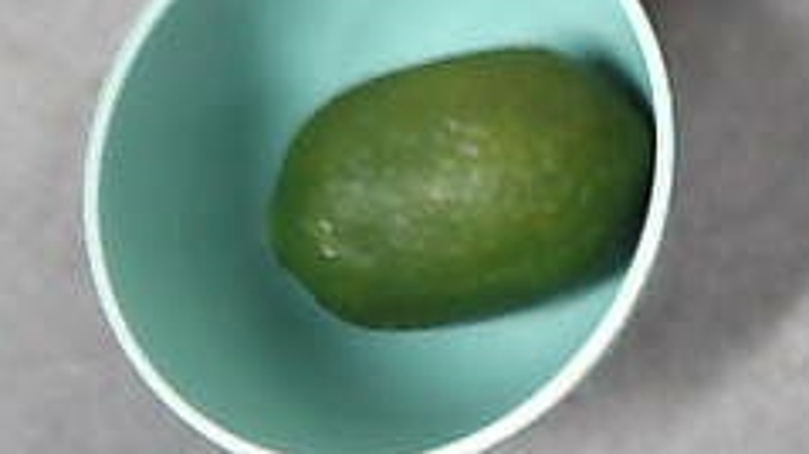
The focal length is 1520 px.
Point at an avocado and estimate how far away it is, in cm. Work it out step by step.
Pixel: (455, 188)
Edge pixels: (268, 227), (653, 150)
Apparent size = √((653 − 268)² + (227 − 150)²) = 393 px
Real size ≈ 8.2 cm
Distance = focal length × real size / apparent size = 1520 × 8.2 / 393 = 31.7 cm
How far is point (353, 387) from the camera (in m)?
0.315
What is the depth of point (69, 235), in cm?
37.5
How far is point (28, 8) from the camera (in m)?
0.393
